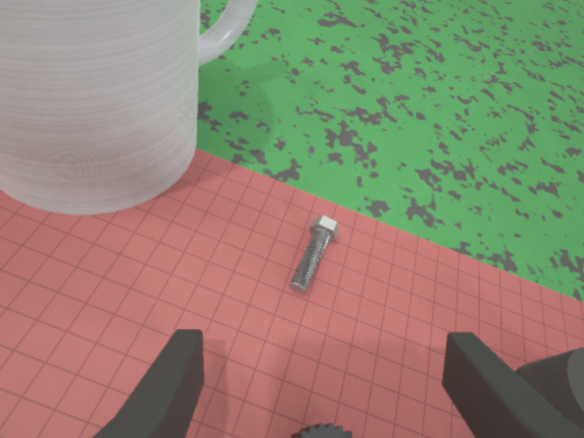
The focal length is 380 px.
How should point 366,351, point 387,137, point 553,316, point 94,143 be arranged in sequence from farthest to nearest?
point 387,137 > point 553,316 > point 366,351 > point 94,143

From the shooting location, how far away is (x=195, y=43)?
10.8 centimetres

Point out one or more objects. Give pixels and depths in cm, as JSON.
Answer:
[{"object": "mug", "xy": [100, 96], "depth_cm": 9.0}, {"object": "bolt", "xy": [313, 253], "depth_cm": 12.7}, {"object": "cap", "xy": [562, 382], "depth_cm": 10.7}]

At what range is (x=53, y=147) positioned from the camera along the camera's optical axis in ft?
0.321

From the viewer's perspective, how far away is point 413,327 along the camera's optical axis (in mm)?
129

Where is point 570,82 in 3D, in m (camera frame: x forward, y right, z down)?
(0.254, 0.186, -0.091)

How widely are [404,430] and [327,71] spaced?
16.5 cm

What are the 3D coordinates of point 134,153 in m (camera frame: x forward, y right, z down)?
(0.111, -0.046, -0.019)

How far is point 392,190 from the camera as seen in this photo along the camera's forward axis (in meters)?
0.162

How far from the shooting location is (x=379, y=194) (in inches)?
6.28

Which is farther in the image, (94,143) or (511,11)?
(511,11)

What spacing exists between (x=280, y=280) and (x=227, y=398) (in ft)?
0.128

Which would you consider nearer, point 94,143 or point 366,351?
point 94,143

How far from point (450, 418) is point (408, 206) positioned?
7.9 cm

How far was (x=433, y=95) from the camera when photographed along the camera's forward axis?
209 millimetres

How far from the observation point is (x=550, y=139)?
0.693ft

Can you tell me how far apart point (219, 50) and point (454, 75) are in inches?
5.79

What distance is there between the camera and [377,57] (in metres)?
0.217
